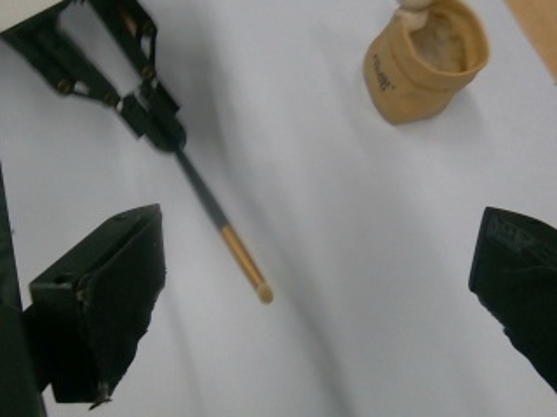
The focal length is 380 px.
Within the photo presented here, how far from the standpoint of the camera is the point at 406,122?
1.101ft

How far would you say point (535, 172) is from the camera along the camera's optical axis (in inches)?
13.27

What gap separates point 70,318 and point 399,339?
26.4 centimetres

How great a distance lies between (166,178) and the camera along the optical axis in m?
0.30

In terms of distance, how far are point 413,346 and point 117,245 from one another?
10.34 inches

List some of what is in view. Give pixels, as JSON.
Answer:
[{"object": "pen", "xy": [221, 230]}, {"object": "cup", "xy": [423, 56]}]

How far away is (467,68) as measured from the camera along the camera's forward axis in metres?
0.29

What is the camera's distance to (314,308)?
11.06 inches

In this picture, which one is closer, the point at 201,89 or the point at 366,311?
the point at 366,311

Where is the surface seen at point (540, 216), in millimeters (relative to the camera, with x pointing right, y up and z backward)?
(226, -7, -324)

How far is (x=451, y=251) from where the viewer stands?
30.6cm

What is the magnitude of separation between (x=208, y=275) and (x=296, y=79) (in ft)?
0.62

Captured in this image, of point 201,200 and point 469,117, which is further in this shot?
point 469,117

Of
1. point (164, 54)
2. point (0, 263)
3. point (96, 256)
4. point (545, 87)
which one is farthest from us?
point (545, 87)

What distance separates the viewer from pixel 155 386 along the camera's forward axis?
0.26m

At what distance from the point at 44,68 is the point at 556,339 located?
22.8cm

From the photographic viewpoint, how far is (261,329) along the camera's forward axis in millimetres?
273

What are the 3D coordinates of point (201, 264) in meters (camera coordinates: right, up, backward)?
(-0.058, -0.042, -0.282)
